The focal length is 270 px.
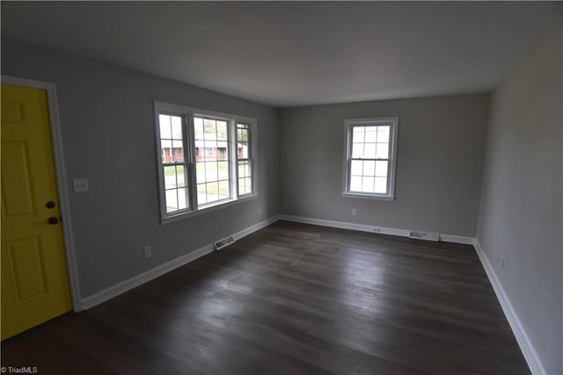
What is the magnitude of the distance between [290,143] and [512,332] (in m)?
4.35

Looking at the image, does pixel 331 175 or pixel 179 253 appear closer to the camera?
pixel 179 253

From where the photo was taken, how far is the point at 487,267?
3367 mm

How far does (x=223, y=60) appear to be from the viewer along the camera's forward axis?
2527 mm

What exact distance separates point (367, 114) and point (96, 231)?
4.38 metres

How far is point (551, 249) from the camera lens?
177 cm

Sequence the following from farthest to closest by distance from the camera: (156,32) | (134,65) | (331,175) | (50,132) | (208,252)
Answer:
(331,175)
(208,252)
(134,65)
(50,132)
(156,32)

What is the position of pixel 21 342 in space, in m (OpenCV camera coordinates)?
(-2.10, 1.25, 2.14)

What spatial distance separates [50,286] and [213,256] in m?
1.85

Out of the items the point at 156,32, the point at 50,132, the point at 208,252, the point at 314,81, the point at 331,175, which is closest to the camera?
the point at 156,32

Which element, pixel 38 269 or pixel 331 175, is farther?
pixel 331 175

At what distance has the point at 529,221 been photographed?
217 centimetres

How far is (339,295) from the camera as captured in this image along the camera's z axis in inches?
113

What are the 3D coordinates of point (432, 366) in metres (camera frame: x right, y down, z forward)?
(1.09, 1.29, 1.92)

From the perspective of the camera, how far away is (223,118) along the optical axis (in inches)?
162

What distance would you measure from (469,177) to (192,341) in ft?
14.7

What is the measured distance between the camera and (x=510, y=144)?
283 cm

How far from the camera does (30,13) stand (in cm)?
166

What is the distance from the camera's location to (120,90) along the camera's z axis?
9.10 feet

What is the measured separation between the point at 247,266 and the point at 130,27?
2844mm

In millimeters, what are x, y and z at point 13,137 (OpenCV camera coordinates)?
(-2114, -396, 2100)

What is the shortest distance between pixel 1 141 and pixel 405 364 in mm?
3461

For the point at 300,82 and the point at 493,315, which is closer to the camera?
the point at 493,315
